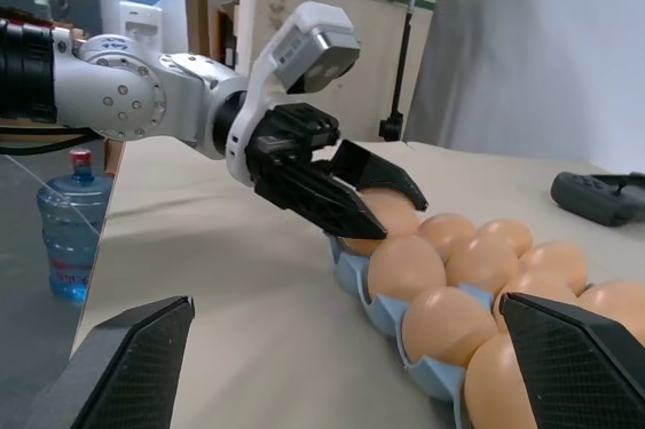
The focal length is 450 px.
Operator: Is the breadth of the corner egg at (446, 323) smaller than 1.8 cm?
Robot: No.
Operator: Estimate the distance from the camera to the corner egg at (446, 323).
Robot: 18.8 cm.
